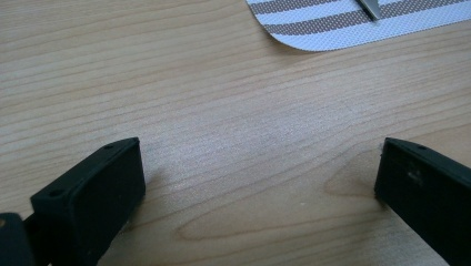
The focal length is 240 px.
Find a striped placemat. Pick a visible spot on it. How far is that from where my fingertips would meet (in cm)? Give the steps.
Where the fingertips would meet: at (256, 149), depth ≈ 11.4 cm
Striped placemat: at (314, 24), depth ≈ 13.8 cm
Ahead = object depth - fingertip depth = 13.8 - 11.4 = 2.4 cm
Right of the fingertips ≈ 3.6 cm
Down from the fingertips ≈ -7.0 cm
Total distance = √(ahead² + right² + down²) = √(2.4² + 3.6² + (-7.0)²) = 8.2 cm
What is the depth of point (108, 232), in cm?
6.7
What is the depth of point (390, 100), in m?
0.117
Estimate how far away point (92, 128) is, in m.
0.110
